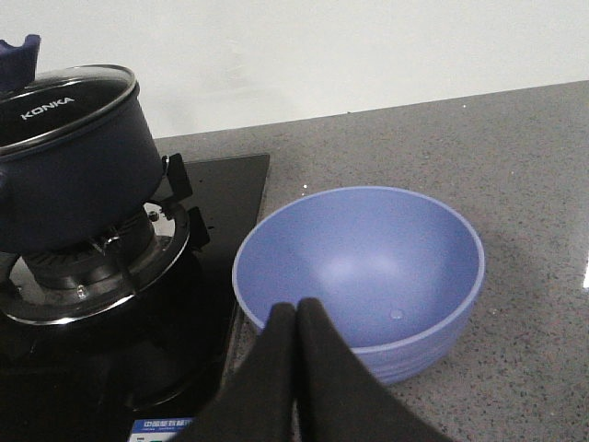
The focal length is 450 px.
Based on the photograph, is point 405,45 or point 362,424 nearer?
point 362,424

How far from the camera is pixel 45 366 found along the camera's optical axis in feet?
1.105

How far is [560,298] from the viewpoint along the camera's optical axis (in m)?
0.315

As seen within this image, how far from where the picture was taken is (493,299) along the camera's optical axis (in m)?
0.324

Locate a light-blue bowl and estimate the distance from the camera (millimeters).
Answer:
[363,272], 351 millimeters

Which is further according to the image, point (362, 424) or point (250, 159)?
point (250, 159)

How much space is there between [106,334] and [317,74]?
0.425 metres

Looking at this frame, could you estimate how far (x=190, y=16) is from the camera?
22.41 inches

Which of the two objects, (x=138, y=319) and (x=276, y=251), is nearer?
(x=276, y=251)

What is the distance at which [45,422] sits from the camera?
0.295 m

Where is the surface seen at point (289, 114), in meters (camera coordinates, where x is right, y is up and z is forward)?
(-0.013, 0.140, 0.649)

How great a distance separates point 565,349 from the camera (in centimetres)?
28.3

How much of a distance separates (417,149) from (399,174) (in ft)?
0.186

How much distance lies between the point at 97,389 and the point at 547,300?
1.038 feet

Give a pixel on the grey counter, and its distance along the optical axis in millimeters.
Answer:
(514, 166), 462 millimeters

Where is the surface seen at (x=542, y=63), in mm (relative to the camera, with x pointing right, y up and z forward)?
(331, 201, 617)

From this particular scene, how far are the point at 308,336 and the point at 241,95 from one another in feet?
1.882

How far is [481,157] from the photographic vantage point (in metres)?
0.488

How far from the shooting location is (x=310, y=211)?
346mm
